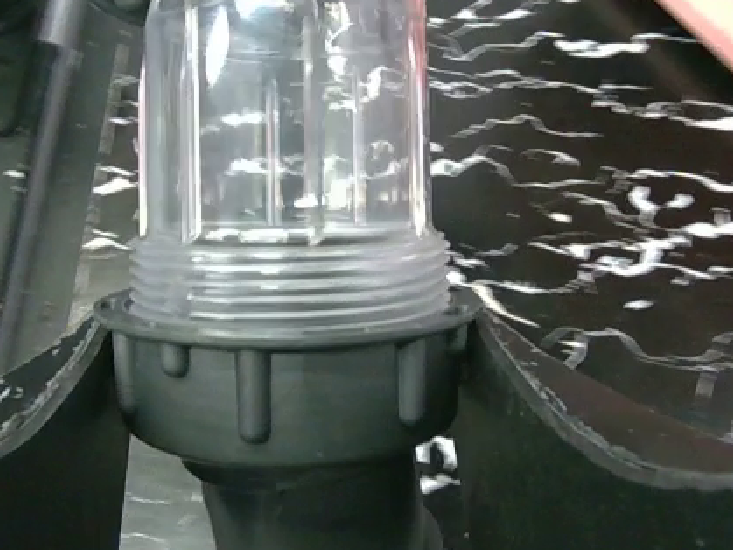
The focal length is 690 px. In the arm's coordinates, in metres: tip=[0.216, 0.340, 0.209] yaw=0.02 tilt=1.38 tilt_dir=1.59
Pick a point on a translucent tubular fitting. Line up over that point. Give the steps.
Translucent tubular fitting: at (287, 228)
Where the gripper would land: (303, 308)
Offset right in the picture: about -0.002 m
Offset up in the picture: about -0.009 m, ignoring height (the point only appears above the landing spot because of the viewpoint)
Picture right, in the arm's axes = (cos(yaw), sin(yaw)) = (cos(0.02), sin(0.02)) = (1.000, 0.020)
Picture up, in the arm's axes = (-sin(yaw), cos(yaw)) = (-0.020, 1.000)
Move = offset right * picture right + offset up * picture up = -0.002 * (1.000, 0.020) + (-0.009) * (-0.020, 1.000) = (-0.002, -0.009) m
New position = tip + move = (0.216, 0.340) + (-0.002, -0.009) = (0.214, 0.331) m
Length of the move = sqrt((-0.002)^2 + (-0.009)^2) = 0.009 m
Lined up before moving (within 0.02 m)? 0.009 < 0.02, so yes
